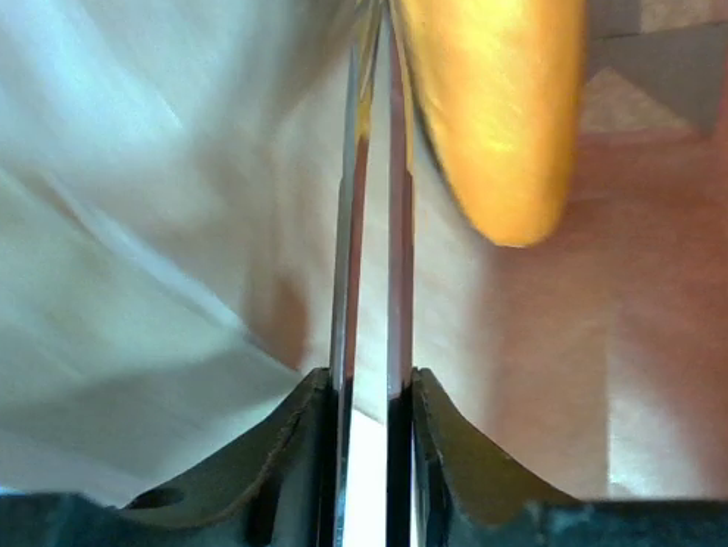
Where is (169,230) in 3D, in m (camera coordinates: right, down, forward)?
(-0.048, -0.011, 0.146)

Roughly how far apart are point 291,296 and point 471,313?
97 millimetres

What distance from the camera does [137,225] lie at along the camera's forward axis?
0.139 m

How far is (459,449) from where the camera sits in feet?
0.307

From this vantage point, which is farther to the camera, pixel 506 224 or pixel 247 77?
pixel 506 224

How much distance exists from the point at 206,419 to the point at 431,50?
0.395 ft

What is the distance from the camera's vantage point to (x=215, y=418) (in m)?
0.157

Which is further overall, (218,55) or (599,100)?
(599,100)

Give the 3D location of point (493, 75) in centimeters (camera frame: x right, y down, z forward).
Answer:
(3.8, -5.8, 16.7)

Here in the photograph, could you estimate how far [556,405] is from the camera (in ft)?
0.746

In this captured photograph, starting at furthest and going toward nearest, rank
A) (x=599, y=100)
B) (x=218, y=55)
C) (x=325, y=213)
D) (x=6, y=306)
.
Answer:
(x=599, y=100), (x=325, y=213), (x=218, y=55), (x=6, y=306)

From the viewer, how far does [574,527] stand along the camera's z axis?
32 mm

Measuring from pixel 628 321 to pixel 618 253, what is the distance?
0.028m

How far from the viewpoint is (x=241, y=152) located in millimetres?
158

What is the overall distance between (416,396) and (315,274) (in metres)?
0.063

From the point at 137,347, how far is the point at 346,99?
9.5cm

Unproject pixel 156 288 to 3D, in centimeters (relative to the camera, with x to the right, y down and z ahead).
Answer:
(-5.0, 0.4, 14.4)

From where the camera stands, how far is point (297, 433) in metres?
0.102

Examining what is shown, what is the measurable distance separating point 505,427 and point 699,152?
134 millimetres

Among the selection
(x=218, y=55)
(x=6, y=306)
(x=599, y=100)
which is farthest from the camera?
(x=599, y=100)

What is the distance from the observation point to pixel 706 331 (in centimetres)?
20.9

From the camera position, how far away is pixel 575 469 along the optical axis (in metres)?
0.216

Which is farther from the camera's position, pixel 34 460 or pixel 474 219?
pixel 474 219
